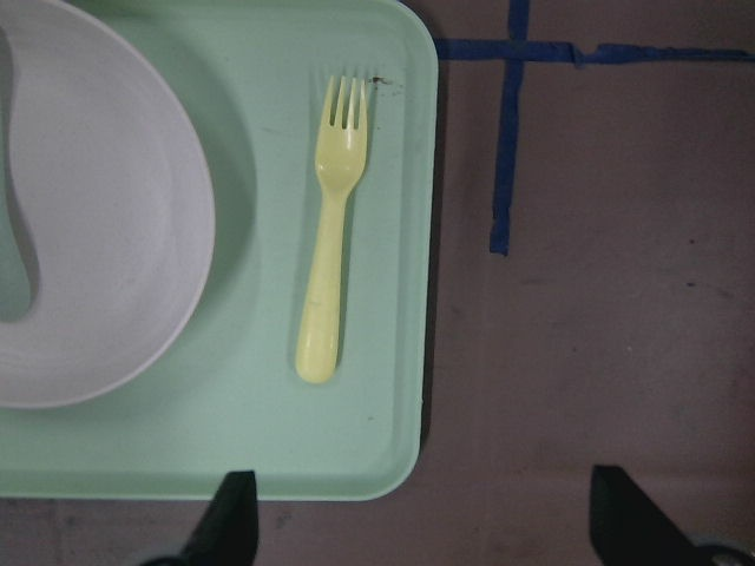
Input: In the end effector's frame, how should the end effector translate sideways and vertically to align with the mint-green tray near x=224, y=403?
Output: To line the gripper up with the mint-green tray near x=224, y=403 in its own frame, it should move 10.0 cm left and 2.4 cm down.
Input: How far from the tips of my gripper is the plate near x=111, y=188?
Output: Measured at the fingertips, my distance to the plate near x=111, y=188 is 21.9 cm.
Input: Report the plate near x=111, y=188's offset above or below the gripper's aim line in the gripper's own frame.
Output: The up/down offset of the plate near x=111, y=188 from the tool axis, in the gripper's own frame, is 9.4 cm up.
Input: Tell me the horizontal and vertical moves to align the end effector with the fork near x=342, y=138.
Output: Lining up the fingers on the fork near x=342, y=138 means moving them 3.2 cm left and 11.9 cm up.
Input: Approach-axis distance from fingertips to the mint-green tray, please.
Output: For the fingertips to be even with the mint-green tray, the arm must advance 14.3 cm.
